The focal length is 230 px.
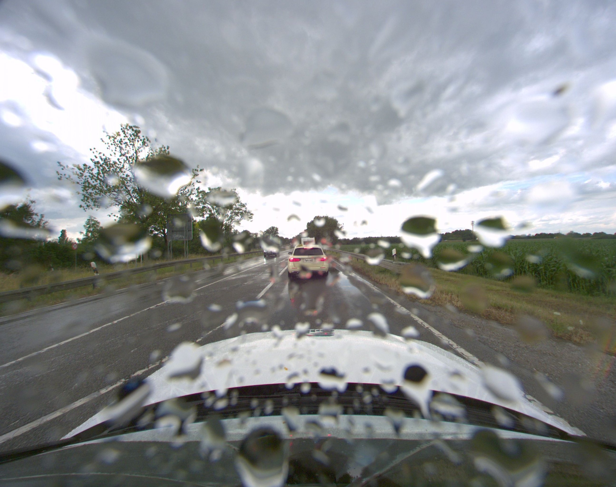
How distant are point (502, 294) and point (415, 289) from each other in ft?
12.5

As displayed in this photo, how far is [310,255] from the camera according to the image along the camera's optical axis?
9620 mm

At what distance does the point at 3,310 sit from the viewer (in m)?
6.26

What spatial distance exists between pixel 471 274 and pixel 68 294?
20065mm

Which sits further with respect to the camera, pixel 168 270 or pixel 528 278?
pixel 168 270

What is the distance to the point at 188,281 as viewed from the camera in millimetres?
10438

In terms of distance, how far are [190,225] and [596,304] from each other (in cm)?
2711

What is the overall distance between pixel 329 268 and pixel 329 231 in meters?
63.2

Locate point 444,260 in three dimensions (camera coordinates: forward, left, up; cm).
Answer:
(1809, -1036, -140)

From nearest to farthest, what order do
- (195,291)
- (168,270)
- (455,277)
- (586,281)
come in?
1. (195,291)
2. (586,281)
3. (455,277)
4. (168,270)

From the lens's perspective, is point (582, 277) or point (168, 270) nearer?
point (582, 277)

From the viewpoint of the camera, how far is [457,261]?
1639 cm

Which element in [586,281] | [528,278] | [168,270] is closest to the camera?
[586,281]

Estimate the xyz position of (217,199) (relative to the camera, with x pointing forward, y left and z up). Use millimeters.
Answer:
(33684, 13929, 6211)

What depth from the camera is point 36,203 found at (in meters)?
24.9

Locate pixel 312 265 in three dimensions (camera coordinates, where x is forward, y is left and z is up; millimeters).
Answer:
(9589, -8, -946)

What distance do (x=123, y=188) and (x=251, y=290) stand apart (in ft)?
59.3

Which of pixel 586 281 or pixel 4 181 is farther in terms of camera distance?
pixel 4 181

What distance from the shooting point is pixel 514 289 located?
357 inches

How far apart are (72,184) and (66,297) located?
54.8 ft

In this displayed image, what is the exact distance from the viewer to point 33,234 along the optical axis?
25602 mm

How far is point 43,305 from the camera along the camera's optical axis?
22.7 feet

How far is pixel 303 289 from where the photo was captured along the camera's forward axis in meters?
7.67
